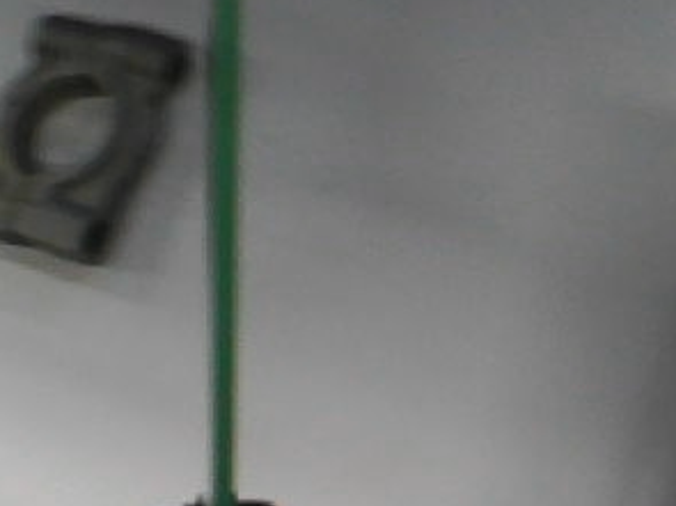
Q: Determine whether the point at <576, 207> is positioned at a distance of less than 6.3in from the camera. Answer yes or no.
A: no
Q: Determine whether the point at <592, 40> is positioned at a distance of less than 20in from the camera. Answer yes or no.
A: yes
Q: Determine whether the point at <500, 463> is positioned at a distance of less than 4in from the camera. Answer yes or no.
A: no
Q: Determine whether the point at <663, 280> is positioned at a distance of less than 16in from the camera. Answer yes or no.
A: yes
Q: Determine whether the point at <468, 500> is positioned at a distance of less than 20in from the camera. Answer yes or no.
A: yes
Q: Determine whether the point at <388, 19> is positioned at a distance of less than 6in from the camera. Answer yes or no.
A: no
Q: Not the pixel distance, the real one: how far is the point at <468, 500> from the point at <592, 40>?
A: 3.6in
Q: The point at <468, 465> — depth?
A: 8.3in
